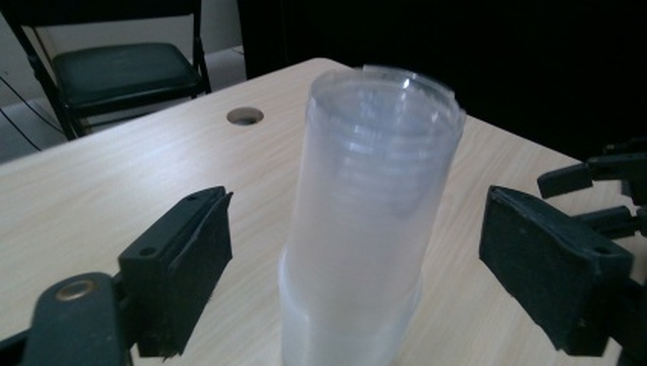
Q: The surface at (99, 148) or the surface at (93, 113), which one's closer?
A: surface at (99, 148)
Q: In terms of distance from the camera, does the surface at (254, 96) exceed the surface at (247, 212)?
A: yes
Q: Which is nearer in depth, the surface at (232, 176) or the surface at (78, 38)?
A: surface at (232, 176)
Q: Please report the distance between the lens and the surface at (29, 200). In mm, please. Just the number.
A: 306
